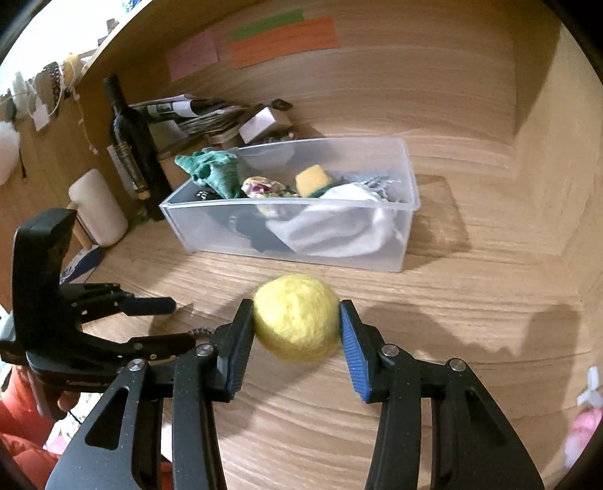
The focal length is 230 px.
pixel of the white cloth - (339, 222)
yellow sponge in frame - yes
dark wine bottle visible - yes
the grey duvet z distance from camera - not visible
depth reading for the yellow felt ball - 102 millimetres
